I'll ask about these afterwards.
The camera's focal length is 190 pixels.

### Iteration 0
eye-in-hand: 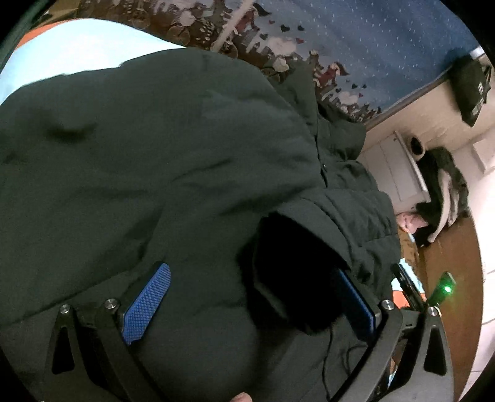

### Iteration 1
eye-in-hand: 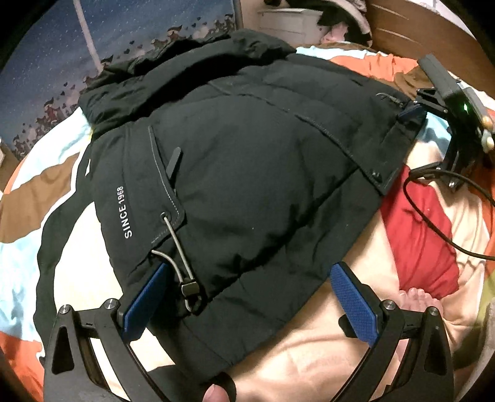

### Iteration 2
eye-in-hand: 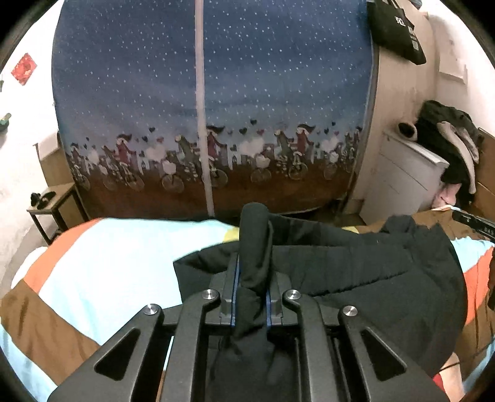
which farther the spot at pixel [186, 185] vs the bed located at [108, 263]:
The spot at pixel [186, 185]
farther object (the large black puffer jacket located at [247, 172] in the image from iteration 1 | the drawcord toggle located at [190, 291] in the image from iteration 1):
The large black puffer jacket
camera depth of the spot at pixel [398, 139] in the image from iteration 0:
30.3 inches
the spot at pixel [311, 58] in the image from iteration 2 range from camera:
21.4 inches
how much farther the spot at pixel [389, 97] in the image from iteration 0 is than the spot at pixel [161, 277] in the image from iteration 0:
20.1 inches
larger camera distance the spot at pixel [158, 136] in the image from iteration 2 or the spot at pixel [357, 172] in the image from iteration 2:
The spot at pixel [357, 172] in the image from iteration 2
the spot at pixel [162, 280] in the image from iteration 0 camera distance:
3.7 inches
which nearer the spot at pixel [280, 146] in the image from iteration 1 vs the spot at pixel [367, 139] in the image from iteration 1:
The spot at pixel [280, 146] in the image from iteration 1
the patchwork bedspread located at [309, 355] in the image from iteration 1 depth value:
4.1 inches
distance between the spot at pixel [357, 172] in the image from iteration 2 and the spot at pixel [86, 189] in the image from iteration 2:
60.0 inches
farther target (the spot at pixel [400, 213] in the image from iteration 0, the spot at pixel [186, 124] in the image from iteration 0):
The spot at pixel [400, 213] in the image from iteration 0
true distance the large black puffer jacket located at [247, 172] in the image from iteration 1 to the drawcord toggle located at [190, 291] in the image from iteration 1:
3.3 inches
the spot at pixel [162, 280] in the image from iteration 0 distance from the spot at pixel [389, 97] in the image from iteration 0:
41.0 inches
